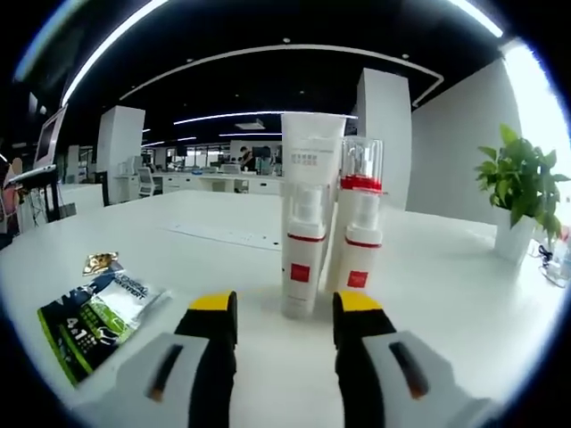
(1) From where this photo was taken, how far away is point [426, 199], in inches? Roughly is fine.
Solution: 95 in
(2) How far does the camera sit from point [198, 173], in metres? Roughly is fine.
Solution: 2.71 m
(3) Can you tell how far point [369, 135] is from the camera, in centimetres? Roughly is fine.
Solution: 213 cm
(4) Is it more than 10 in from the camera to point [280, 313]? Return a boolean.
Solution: false
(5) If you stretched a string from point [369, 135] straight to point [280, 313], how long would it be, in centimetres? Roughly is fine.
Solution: 252 cm
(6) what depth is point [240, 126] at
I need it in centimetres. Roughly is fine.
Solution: 447 cm
